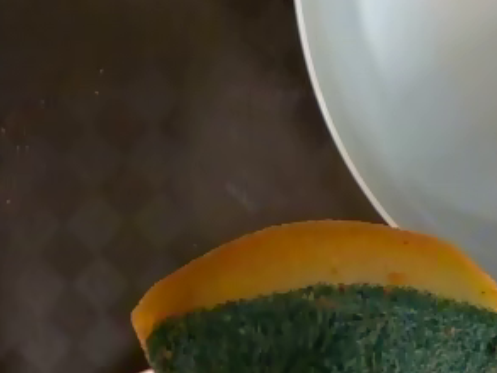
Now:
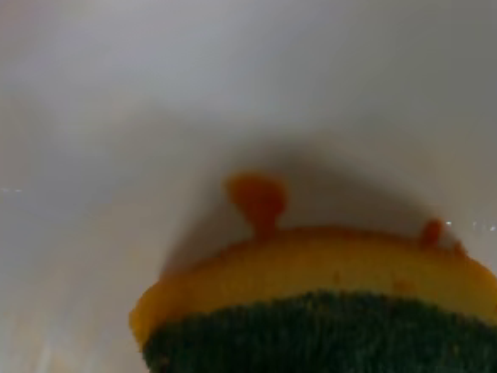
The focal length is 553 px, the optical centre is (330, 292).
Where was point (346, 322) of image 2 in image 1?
moved
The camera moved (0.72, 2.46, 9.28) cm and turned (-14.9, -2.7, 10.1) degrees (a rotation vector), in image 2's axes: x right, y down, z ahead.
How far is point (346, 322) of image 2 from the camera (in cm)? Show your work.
Same point in image 1: it moved, so can't triangulate
Estimated depth ≈ 7.0 cm
